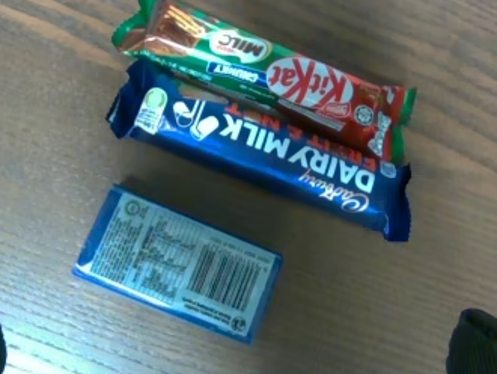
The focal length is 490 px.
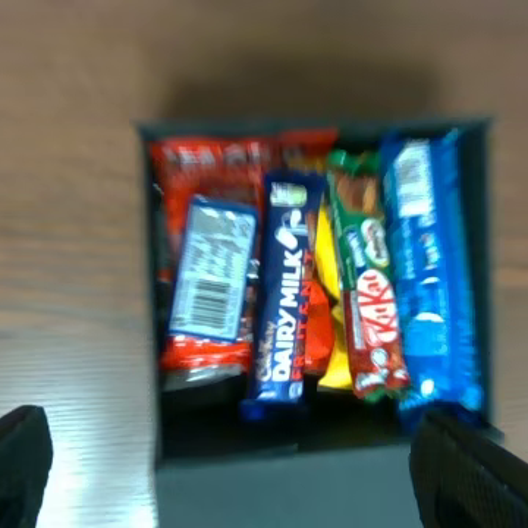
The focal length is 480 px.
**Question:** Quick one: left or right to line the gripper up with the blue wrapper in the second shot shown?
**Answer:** right

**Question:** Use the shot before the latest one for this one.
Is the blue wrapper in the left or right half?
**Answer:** left

